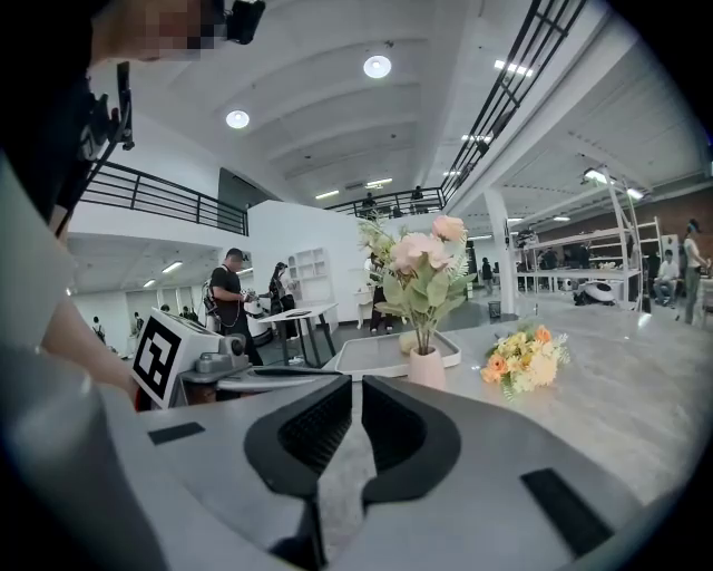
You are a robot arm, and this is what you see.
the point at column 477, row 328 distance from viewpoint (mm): 543
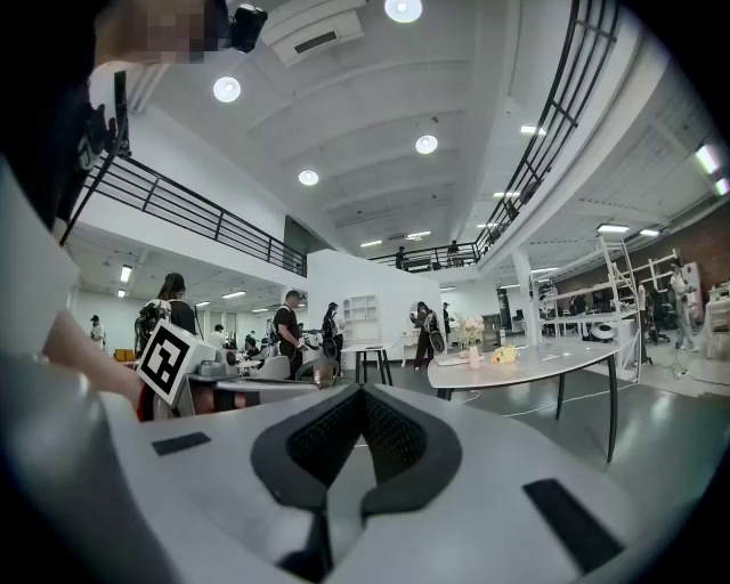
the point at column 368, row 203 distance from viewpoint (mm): 6640
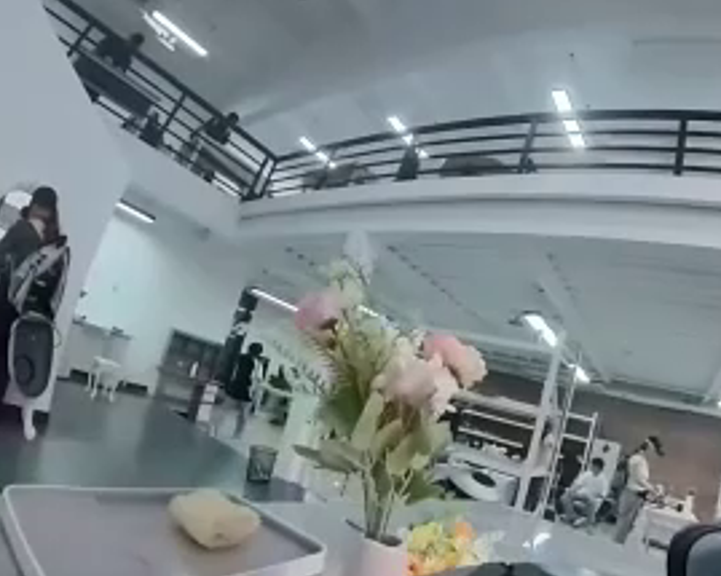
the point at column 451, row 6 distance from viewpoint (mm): 4709
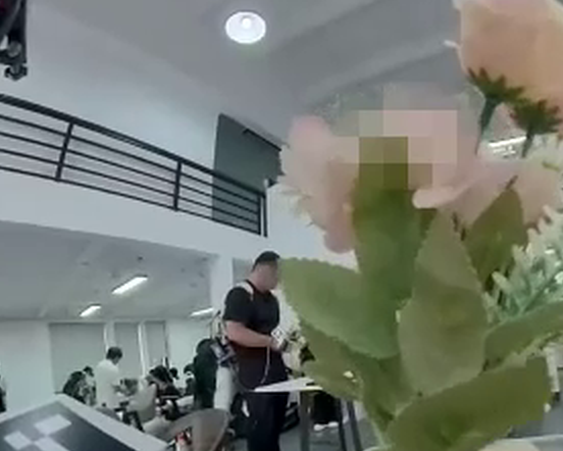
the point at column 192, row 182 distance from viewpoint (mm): 5067
